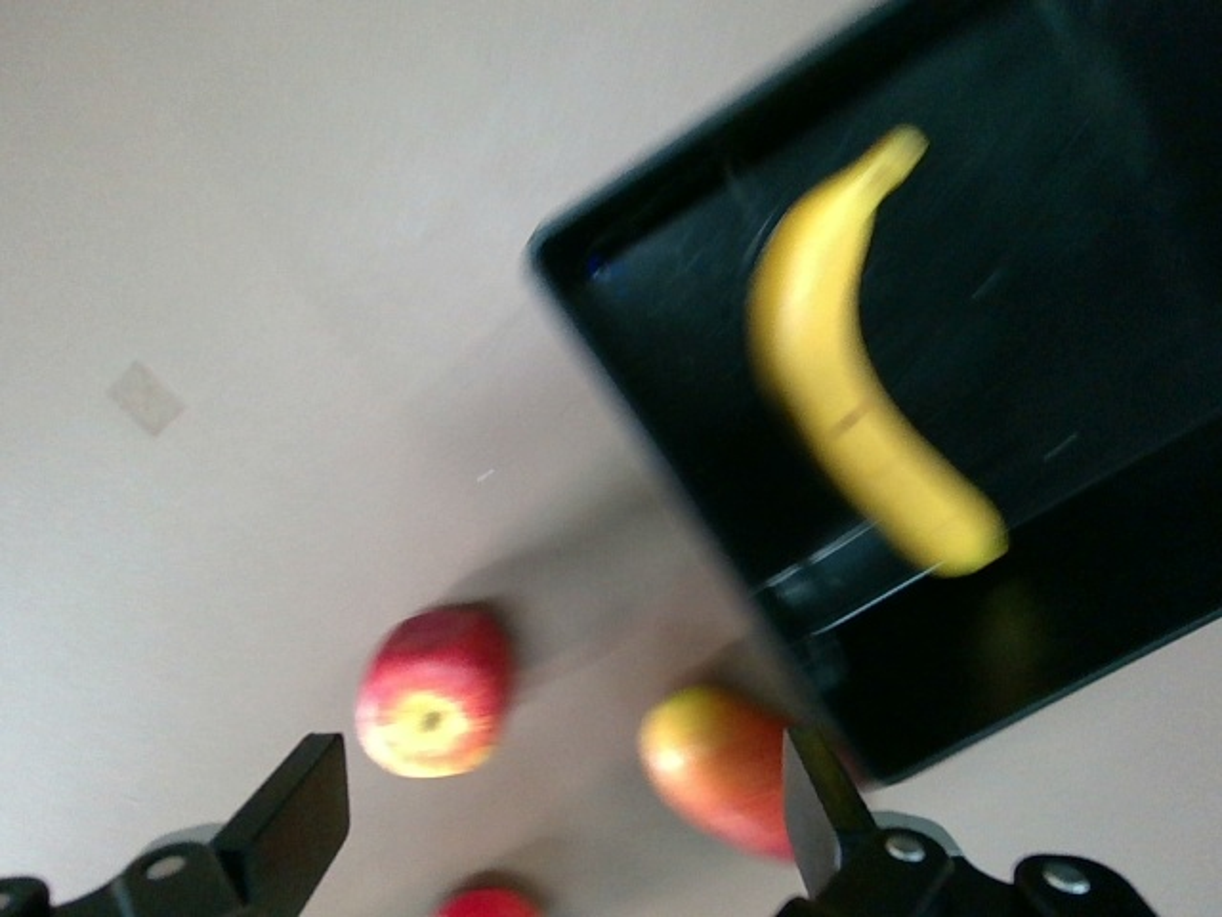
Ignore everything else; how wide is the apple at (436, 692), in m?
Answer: 0.067
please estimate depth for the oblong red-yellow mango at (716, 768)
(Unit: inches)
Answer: 13.3
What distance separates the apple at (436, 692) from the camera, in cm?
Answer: 31.2
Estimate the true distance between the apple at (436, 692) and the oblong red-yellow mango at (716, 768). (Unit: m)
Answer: 0.132
